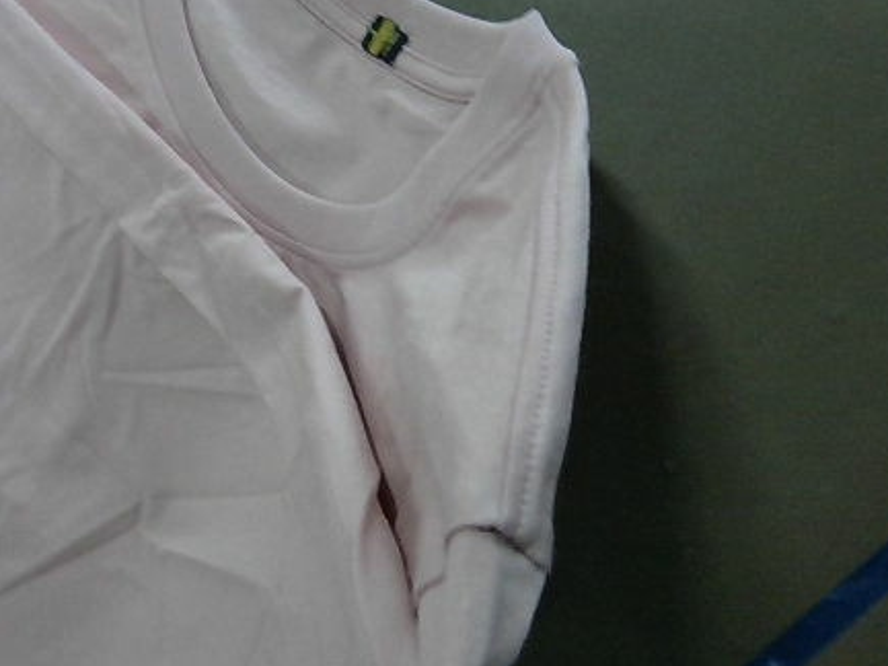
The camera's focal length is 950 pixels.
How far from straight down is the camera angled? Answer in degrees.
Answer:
Approx. 10 deg.
